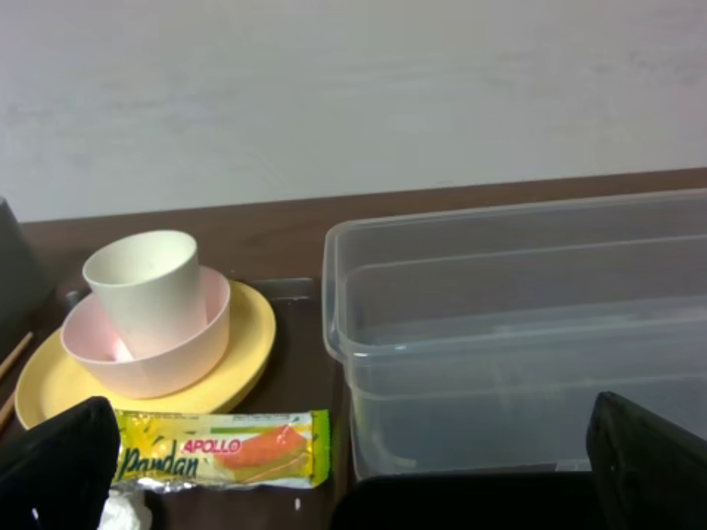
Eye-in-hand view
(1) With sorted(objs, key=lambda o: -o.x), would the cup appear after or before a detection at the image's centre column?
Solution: after
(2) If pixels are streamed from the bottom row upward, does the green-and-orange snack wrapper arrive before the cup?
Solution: yes
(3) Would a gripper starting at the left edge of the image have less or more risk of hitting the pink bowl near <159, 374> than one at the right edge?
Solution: more
